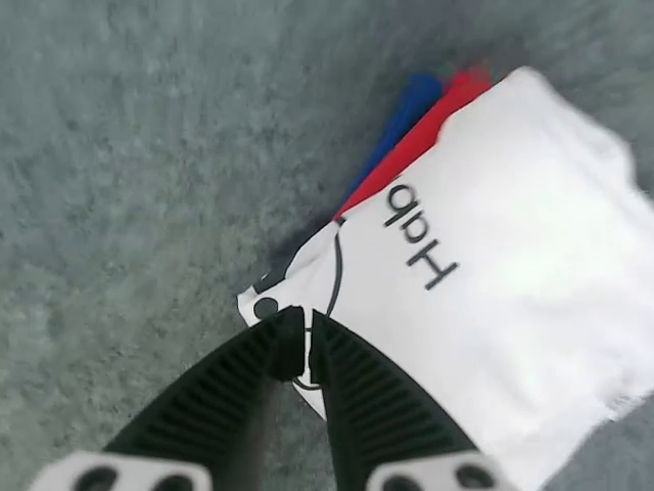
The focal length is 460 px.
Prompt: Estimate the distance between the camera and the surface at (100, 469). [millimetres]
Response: 72

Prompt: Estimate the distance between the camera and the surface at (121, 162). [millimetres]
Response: 229

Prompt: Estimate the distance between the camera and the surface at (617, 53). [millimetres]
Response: 252

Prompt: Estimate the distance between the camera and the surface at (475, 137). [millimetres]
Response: 205

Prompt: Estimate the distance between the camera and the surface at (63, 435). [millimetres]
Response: 240

